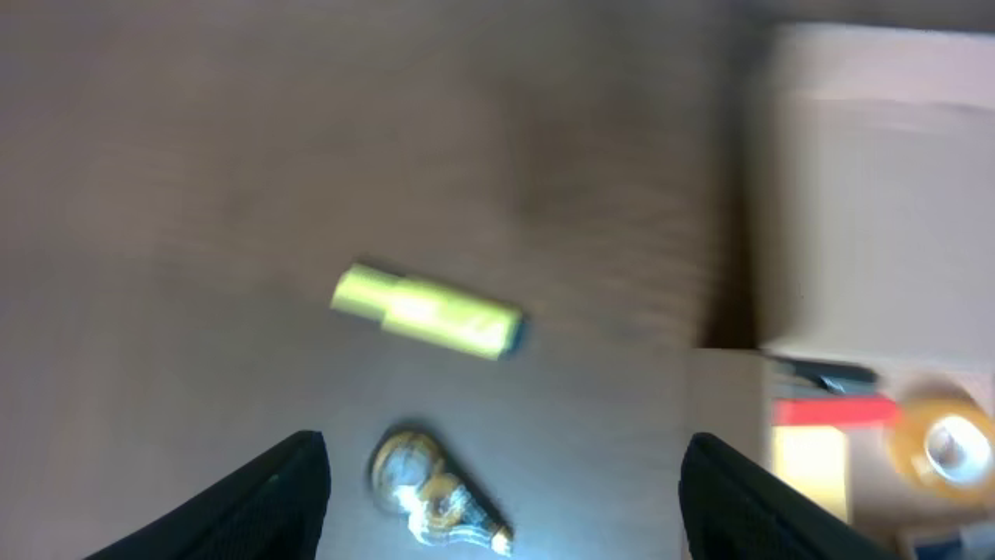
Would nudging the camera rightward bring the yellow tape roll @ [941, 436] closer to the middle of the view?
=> Yes
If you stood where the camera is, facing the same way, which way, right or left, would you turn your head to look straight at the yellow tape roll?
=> Right
